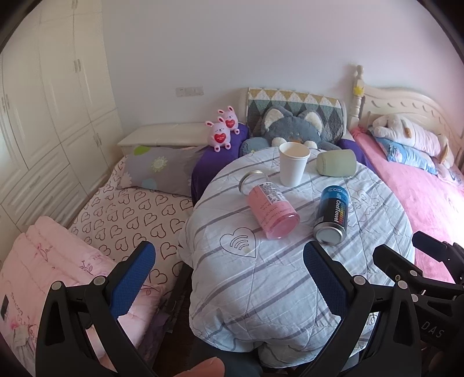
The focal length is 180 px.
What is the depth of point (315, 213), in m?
0.349
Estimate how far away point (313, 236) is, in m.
0.306
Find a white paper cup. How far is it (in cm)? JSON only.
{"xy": [293, 160], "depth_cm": 36.0}
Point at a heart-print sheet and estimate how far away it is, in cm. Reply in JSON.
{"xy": [118, 219], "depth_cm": 93.4}
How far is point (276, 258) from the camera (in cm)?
28.1
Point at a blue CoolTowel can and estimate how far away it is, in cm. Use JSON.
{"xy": [332, 215], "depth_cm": 27.0}
